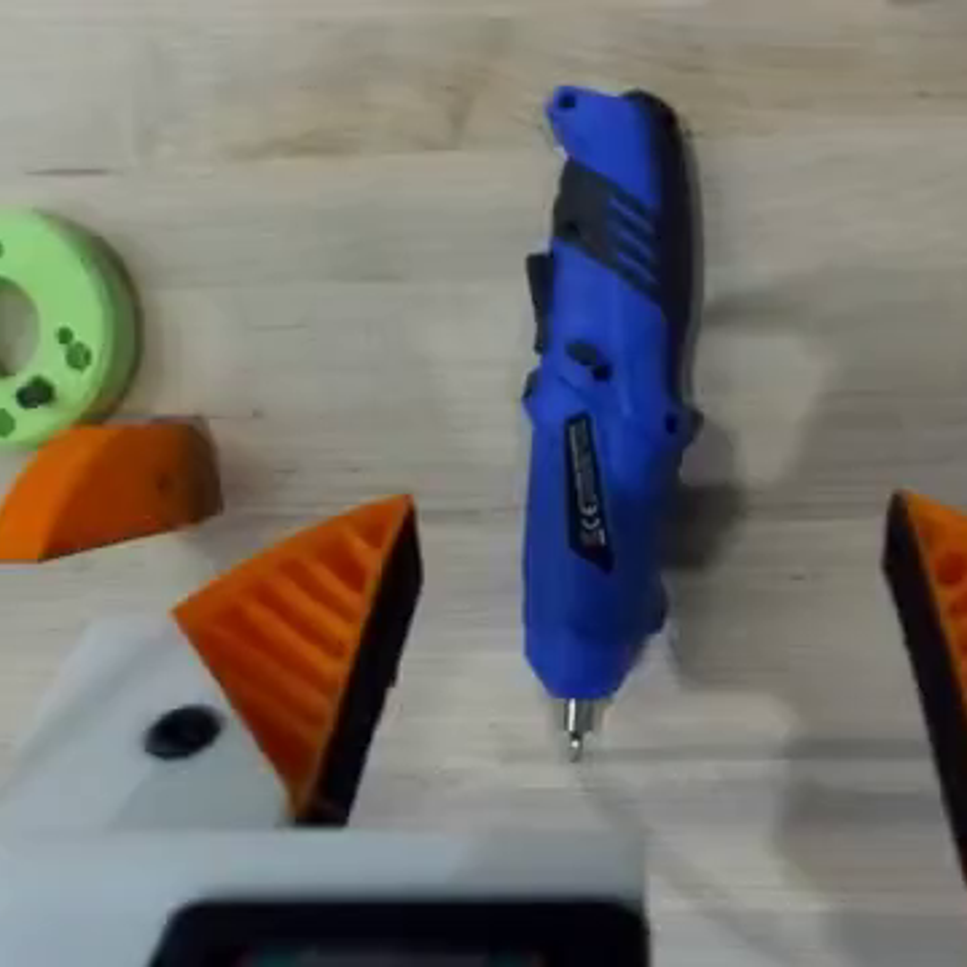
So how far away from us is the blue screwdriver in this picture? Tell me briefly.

It's roughly 31.7 cm from the lens.

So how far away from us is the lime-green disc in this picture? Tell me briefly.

It's roughly 37.1 cm from the lens.

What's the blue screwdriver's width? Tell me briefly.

Just about 5.7 cm.

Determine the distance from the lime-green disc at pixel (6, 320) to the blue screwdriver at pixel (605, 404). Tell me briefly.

~23.7 cm

